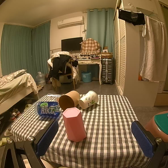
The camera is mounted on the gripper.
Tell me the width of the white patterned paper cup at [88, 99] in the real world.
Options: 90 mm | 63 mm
63 mm
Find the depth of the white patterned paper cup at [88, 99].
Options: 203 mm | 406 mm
406 mm
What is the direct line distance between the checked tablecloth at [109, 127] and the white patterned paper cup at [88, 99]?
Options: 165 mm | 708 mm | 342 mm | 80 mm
165 mm
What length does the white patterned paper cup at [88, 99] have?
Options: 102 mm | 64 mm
102 mm
